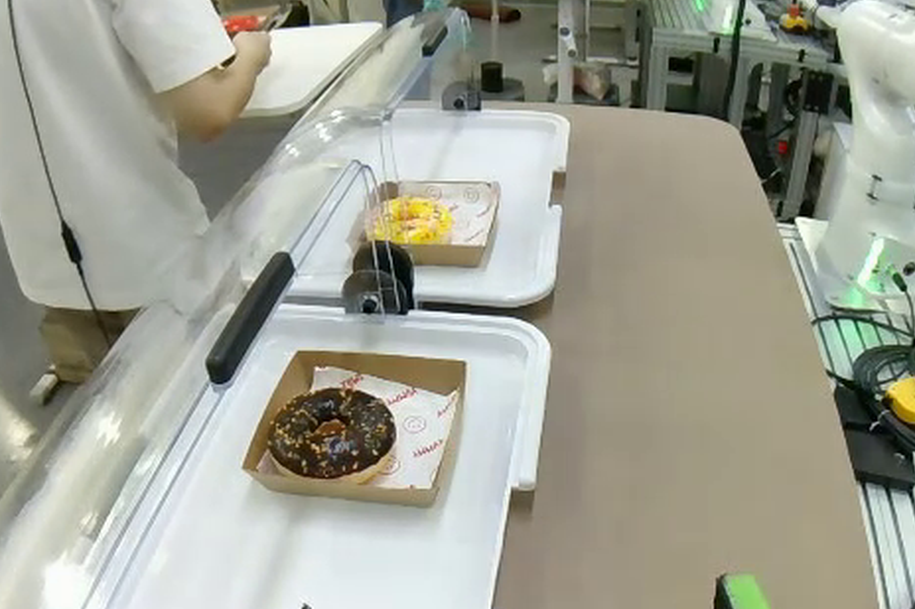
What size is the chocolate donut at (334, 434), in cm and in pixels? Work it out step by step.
Actual size ≈ 9.2 cm
Edges: (271, 430), (395, 438)
Size in pixels = √((395 - 271)² + (438 - 430)²) = 124 px
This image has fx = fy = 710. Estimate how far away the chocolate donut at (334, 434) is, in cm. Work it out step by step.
Distance = focal length × actual size / size in pixels = 710 × 9.2 / 124 = 52.7 cm
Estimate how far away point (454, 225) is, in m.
0.746
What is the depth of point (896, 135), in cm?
75.4
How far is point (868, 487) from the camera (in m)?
0.660
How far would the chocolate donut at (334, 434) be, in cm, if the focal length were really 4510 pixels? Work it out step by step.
Distance = focal length × actual size / size in pixels = 4510 × 9.2 / 124 = 334.6 cm
